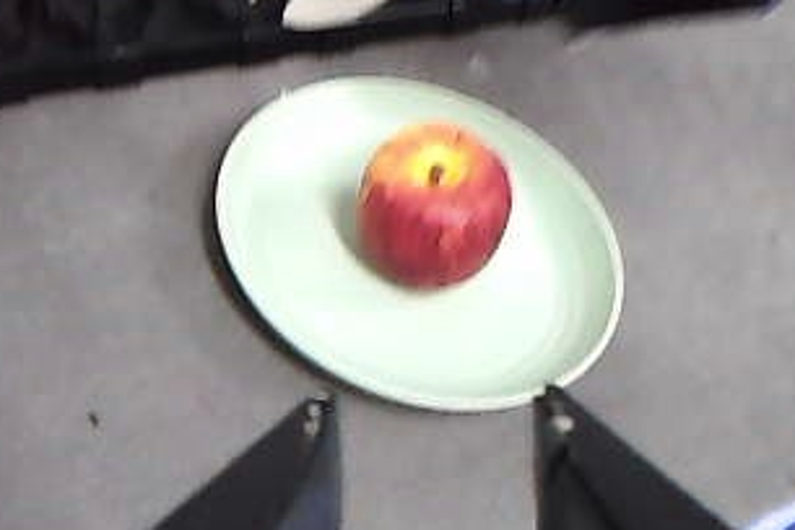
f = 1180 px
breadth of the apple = 6.8 centimeters
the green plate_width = 19.8 centimeters
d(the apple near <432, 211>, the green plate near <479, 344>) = 7.3 centimeters
